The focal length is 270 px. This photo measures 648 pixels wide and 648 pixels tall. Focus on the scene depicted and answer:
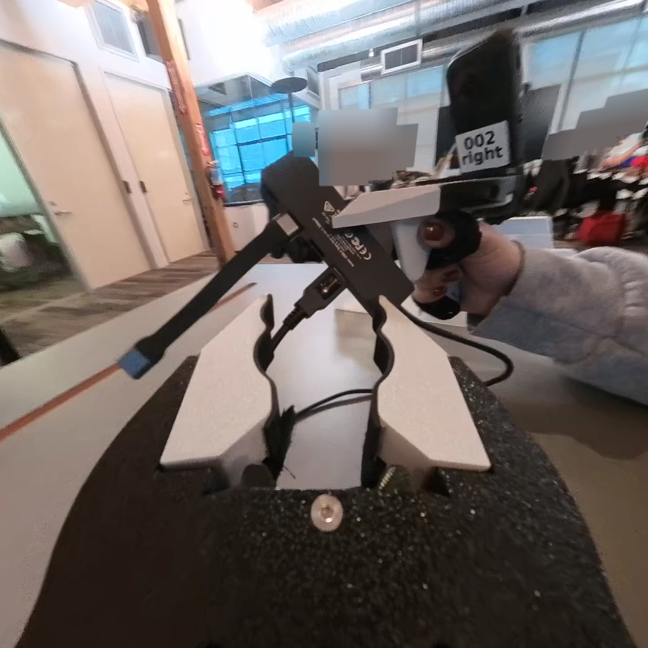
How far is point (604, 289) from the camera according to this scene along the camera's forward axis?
0.20m

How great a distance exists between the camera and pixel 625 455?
17.9 cm

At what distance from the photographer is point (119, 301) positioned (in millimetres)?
2892

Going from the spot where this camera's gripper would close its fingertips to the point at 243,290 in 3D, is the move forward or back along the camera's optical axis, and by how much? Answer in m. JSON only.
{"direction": "forward", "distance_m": 0.410}

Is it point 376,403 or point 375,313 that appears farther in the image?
point 375,313

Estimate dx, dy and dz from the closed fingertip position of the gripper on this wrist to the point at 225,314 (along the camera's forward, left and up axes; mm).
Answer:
(308, 167, 1)

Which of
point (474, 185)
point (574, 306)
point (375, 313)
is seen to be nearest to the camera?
point (375, 313)

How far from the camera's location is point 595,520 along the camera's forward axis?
0.489 feet

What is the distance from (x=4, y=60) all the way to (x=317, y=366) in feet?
14.88

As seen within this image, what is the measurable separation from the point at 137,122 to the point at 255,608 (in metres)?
5.28

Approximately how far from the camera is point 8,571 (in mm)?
153

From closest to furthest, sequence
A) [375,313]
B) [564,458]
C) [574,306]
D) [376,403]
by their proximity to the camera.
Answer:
[376,403] → [375,313] → [564,458] → [574,306]

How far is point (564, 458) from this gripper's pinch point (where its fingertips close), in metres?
0.19

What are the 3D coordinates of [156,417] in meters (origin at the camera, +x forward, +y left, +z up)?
(0.071, 0.044, -0.024)

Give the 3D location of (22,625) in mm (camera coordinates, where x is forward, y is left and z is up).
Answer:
(132, 147, -146)

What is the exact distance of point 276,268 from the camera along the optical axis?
0.70 metres

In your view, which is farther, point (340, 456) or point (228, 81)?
point (228, 81)

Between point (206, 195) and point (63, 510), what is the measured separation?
375.1 cm

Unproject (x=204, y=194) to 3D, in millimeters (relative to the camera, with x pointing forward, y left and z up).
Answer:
(3307, 1459, 1574)

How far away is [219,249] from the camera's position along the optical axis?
3575 mm

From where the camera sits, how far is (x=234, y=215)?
4.37 m

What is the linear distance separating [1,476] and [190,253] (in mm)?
5166

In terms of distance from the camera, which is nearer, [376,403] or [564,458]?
[376,403]

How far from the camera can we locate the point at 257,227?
170.79 inches

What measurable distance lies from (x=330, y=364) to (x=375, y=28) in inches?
221.88

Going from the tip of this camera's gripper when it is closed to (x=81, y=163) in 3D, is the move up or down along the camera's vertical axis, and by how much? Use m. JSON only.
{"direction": "up", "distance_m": 1.863}
